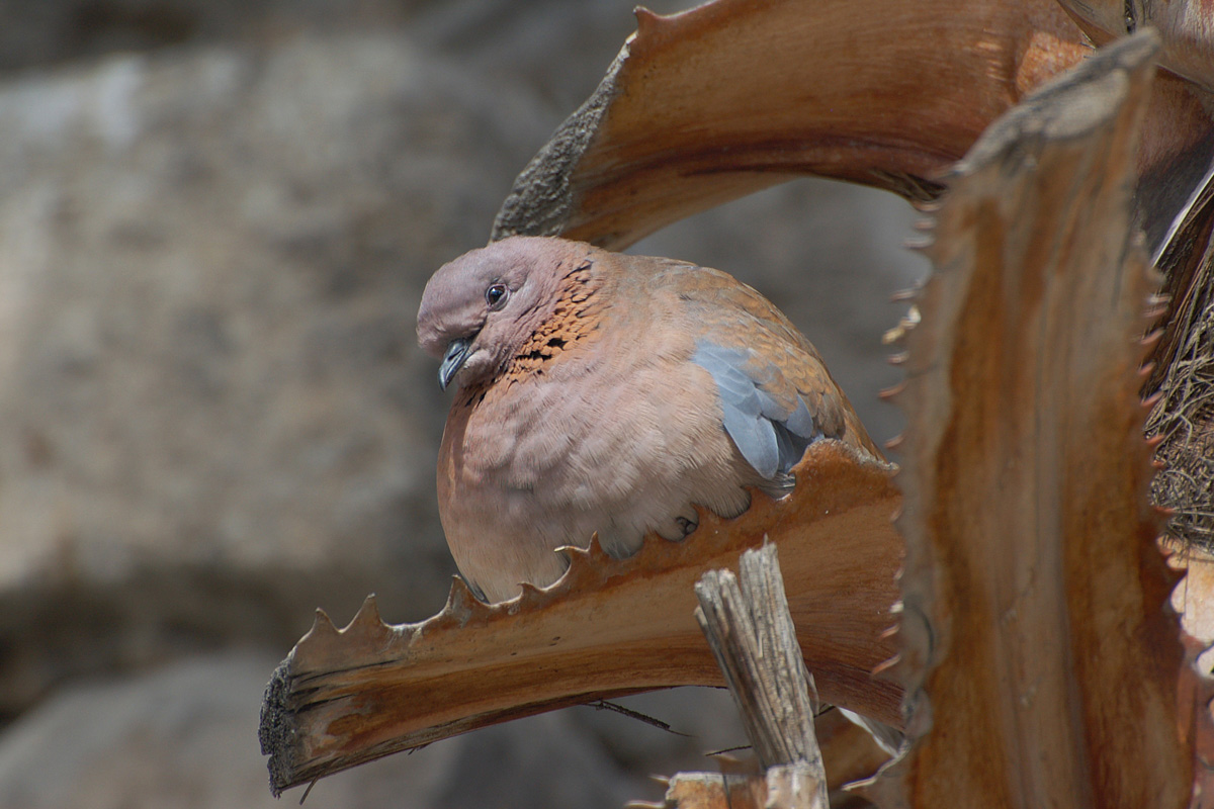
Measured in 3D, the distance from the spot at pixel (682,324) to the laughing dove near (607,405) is 4.0 centimetres.
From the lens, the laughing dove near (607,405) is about 46.2 centimetres away.
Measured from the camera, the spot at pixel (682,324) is 48.7 centimetres away.
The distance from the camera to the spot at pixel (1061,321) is 32.8 centimetres.
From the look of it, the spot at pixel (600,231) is 55.1 centimetres from the camera.
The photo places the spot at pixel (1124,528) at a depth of 35.2 centimetres.
